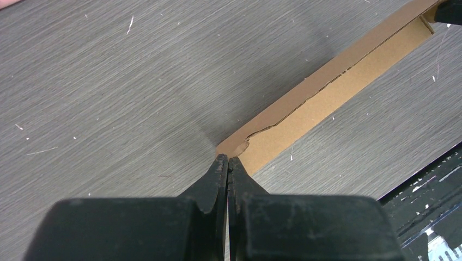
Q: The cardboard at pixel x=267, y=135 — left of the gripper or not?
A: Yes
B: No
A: B: No
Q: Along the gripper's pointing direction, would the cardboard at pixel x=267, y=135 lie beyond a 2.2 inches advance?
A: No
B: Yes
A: A: No
